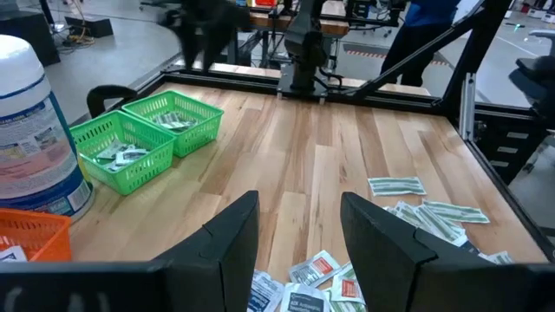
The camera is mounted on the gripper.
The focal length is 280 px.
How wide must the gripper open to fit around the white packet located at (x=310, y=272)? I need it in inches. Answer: About 1.2 in.
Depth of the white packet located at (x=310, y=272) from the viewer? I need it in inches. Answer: About 13.1 in.
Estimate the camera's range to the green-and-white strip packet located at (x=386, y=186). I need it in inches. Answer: About 18.3 in.
